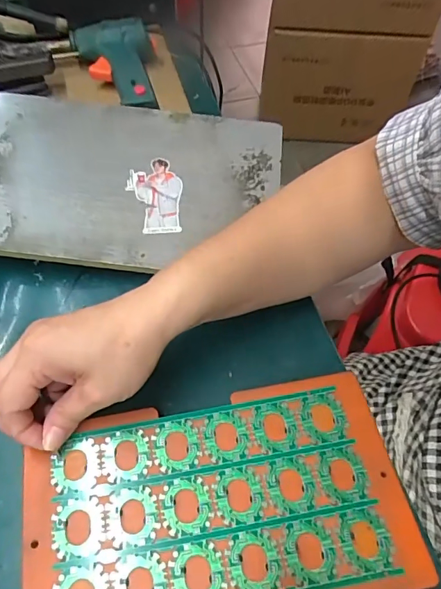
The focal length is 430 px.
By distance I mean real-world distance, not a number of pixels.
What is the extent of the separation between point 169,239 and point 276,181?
12.4cm

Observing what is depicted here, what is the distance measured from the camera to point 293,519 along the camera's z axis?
25.0cm

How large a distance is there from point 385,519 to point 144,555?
149mm

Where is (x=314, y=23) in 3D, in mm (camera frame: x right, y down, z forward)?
(258, -744, 1326)

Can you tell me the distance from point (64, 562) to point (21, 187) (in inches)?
12.45

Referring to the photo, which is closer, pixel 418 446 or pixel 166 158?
pixel 418 446

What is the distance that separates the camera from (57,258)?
1.192 ft

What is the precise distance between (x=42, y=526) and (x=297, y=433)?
6.87 inches

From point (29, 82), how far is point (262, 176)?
0.942 ft

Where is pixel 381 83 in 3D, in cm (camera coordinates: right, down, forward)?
(51.1, -66.4, 150.8)

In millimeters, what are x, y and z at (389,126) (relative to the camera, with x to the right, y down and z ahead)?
(119, -116, 329)

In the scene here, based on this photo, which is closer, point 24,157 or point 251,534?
point 251,534

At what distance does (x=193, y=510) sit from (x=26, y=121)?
0.401m

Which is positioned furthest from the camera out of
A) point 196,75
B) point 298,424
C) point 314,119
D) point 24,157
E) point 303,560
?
point 314,119

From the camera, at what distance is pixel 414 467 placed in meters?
0.298

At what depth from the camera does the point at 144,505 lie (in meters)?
0.252

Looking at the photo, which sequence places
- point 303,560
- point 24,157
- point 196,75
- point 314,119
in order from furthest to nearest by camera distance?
point 314,119
point 196,75
point 24,157
point 303,560

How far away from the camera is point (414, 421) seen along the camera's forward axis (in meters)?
0.331

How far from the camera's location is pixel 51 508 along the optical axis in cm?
25.0

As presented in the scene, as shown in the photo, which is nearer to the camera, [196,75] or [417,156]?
[417,156]

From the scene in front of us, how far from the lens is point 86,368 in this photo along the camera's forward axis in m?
0.245

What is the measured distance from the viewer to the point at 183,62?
0.563 meters

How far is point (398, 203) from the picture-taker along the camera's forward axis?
1.060 ft
